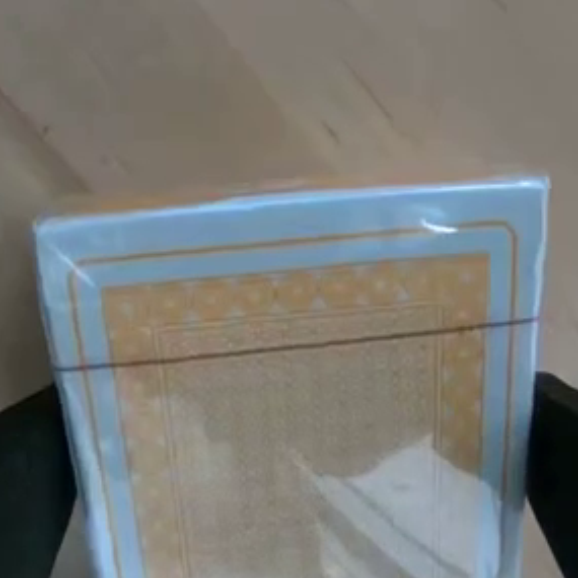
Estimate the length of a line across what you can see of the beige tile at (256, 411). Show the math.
Real size ≈ 6.3 cm
Endpoints: (63, 411), (530, 411)
Size in pixels = 530 − 63 = 467 px
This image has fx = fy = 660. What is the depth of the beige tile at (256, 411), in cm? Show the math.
Depth = focal length × real size ÷ size in pixels = 660 × 6.3 ÷ 467 = 8.9 cm
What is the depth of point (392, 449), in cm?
9.1
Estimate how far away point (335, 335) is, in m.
0.09
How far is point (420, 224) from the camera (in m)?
0.08
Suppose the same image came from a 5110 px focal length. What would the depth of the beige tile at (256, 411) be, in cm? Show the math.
Depth = focal length × real size ÷ size in pixels = 5110 × 6.3 ÷ 467 = 68.9 cm
